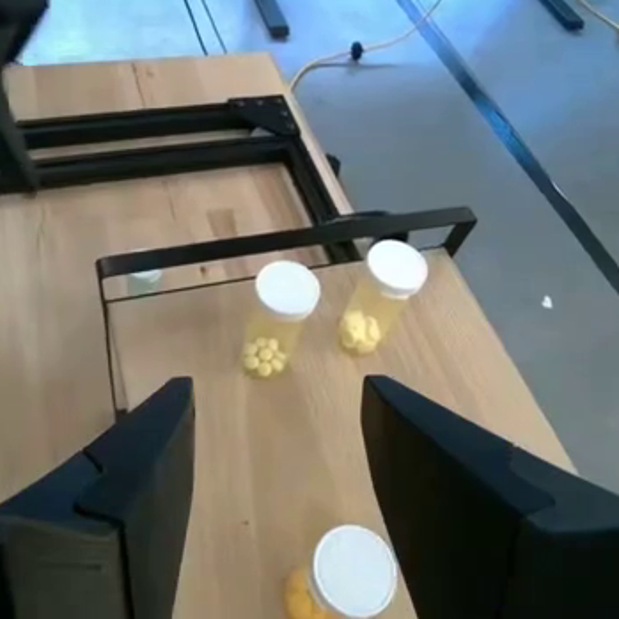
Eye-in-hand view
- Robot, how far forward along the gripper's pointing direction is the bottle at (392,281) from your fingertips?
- The bottle at (392,281): 131 millimetres.
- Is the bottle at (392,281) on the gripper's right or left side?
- Right, I think.
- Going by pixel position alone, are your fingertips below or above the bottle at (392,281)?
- The fingertips appear below the bottle at (392,281) in the photo.
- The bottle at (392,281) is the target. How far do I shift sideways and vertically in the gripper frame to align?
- It's 56 millimetres right and 21 millimetres down in the gripper's frame.
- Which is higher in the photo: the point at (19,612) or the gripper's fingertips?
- The gripper's fingertips are higher in the photo.
